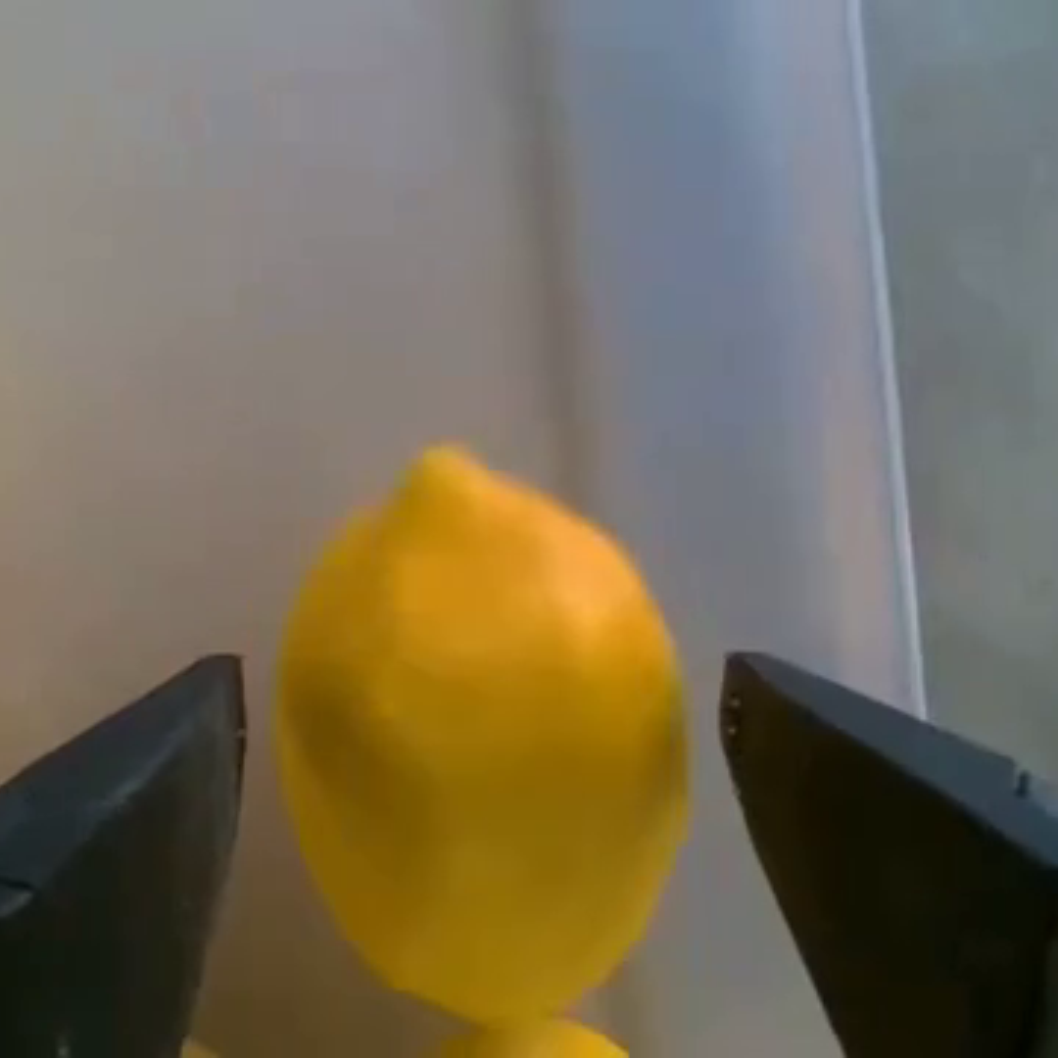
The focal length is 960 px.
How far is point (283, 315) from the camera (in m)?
0.143
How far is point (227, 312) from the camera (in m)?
0.142
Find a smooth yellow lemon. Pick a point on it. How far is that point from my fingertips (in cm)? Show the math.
Where the fingertips would meet: at (504, 693), depth ~ 10.9 cm
Smooth yellow lemon: at (480, 771), depth ~ 10.0 cm
Forward = object depth - fingertip depth = 10.0 - 10.9 = -0.9 cm
Right of the fingertips ~ -0.3 cm
Down from the fingertips ~ 0.7 cm
Distance = sqrt(forward**2 + right**2 + down**2) = sqrt((-0.9)**2 + (-0.3)**2 + 0.7**2) = 1.2 cm
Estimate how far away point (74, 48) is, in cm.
13.5
